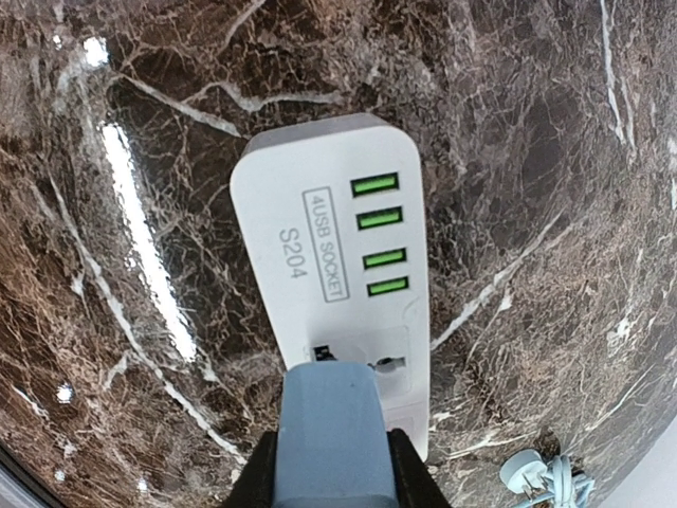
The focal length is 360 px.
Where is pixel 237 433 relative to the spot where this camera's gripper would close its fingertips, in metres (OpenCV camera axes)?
(-0.052, 0.042, 0.084)

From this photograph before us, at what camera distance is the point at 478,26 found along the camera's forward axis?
0.098 metres

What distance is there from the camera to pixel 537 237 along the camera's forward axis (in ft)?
0.451

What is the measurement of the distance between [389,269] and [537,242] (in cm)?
8.2

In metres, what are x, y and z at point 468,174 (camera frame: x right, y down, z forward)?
(0.050, -0.029, 0.122)

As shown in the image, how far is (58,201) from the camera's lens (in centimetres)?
11.1

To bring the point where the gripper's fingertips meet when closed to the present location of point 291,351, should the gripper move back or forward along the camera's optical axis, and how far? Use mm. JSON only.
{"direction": "forward", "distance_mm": 19}

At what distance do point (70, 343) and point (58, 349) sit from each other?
0.037 ft

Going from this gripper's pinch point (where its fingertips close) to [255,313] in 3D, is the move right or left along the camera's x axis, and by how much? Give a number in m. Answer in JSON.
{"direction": "left", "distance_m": 0.032}

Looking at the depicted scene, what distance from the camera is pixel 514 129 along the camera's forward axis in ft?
0.379

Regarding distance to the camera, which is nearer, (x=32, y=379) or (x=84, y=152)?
(x=84, y=152)

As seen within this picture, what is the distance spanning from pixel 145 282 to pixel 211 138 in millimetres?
63

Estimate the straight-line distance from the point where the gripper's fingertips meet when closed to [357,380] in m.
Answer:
0.022

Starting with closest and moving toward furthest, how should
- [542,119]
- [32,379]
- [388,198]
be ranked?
1. [388,198]
2. [542,119]
3. [32,379]

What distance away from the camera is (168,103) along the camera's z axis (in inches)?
4.01

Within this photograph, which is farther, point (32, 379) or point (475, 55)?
point (32, 379)

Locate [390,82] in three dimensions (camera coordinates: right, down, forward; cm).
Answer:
(2.0, -5.5, 10.6)

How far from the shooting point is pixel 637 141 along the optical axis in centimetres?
12.0

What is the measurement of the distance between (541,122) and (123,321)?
18.7 cm

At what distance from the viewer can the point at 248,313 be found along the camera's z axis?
0.141 meters

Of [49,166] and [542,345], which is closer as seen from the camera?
[49,166]

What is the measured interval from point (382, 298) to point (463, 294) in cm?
5.9

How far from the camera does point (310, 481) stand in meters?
0.066

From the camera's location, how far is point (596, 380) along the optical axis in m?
0.197

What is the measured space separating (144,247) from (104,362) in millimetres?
72

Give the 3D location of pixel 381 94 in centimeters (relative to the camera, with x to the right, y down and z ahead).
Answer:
(1.7, -5.1, 10.8)

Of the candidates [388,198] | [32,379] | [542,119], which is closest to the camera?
[388,198]
